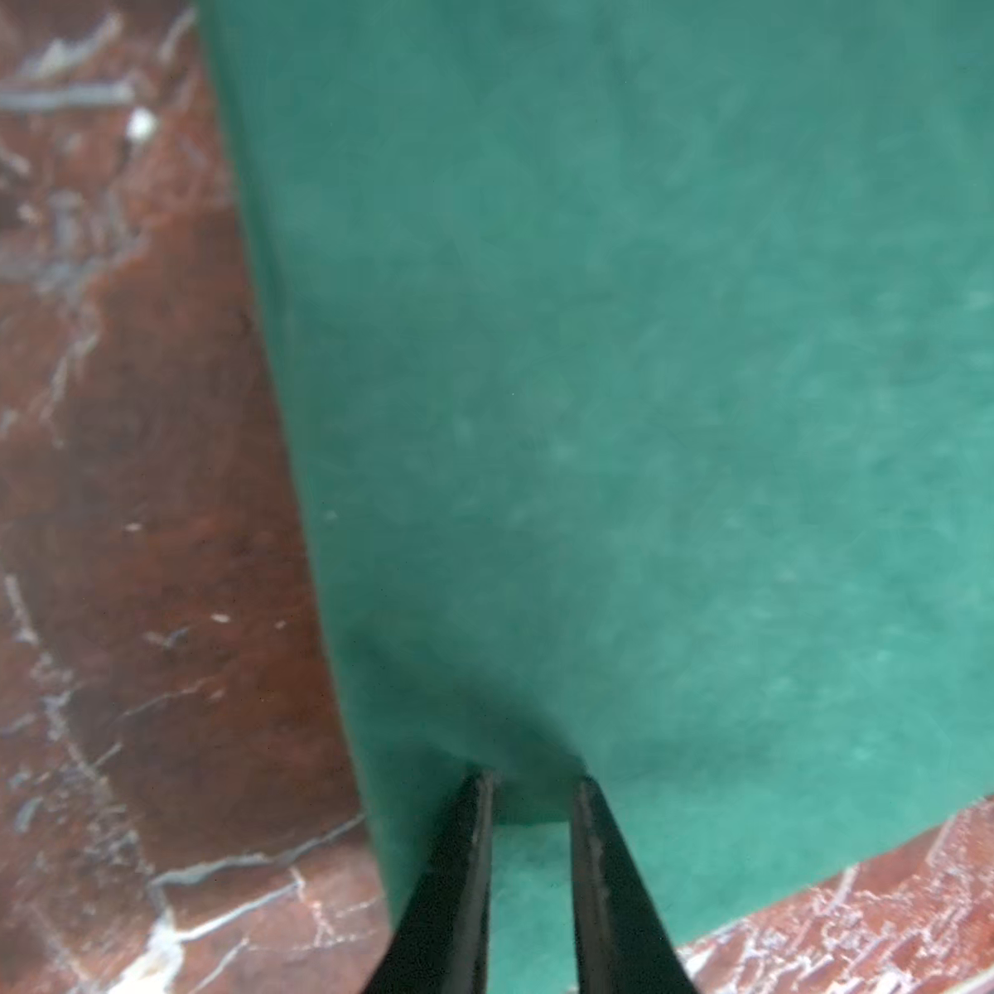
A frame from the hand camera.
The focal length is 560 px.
The Euclidean distance from the gripper fingertips to the green cloth located at [789, 325] is 8.3 cm.
